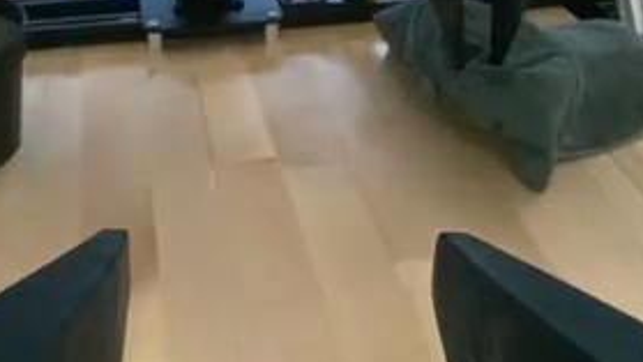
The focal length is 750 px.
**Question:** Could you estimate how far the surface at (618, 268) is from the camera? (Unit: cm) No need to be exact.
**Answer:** The depth is 47 cm.

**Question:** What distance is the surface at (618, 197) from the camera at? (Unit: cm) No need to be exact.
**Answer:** Estimated at 52 cm.

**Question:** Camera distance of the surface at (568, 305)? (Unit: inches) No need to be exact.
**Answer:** 3 in, roughly.

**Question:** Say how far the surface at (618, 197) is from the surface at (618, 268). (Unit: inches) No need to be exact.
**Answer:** About 3 in, straight-line.

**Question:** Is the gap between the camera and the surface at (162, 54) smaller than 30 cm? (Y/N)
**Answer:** N

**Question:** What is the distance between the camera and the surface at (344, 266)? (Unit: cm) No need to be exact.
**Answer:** Somewhere near 45 cm.

